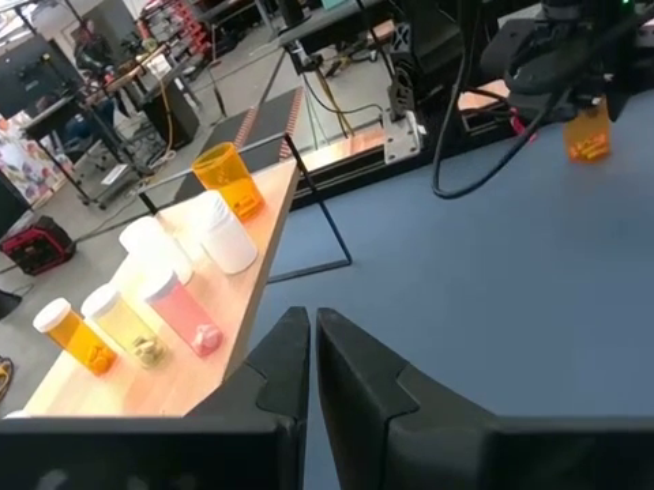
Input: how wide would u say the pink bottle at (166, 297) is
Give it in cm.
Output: Approx. 2.3 cm.
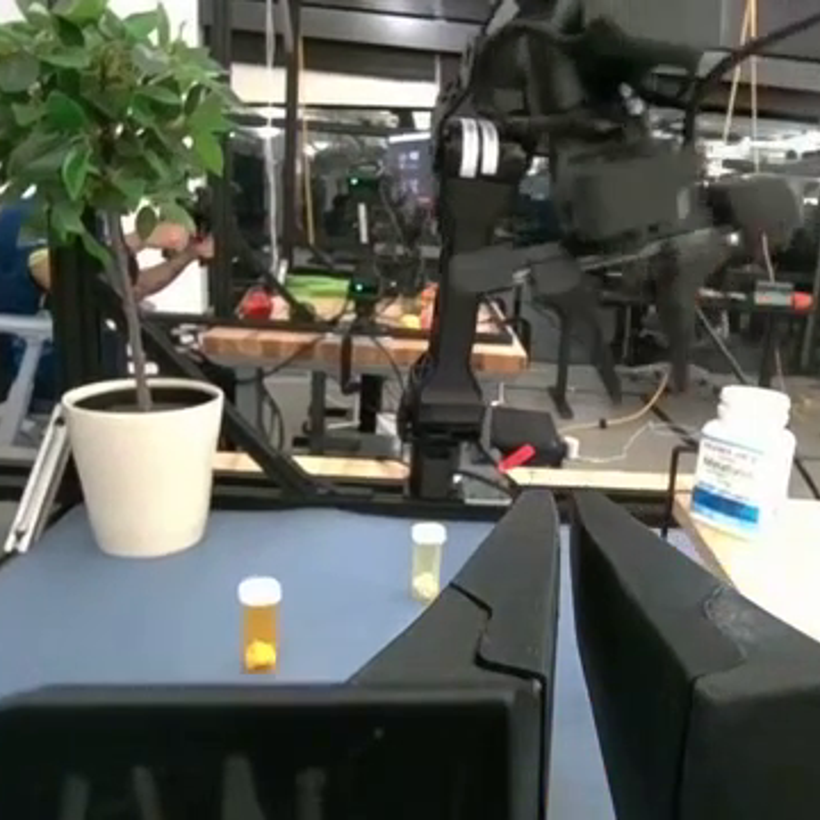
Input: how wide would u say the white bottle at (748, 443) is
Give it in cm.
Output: Approx. 5.2 cm.
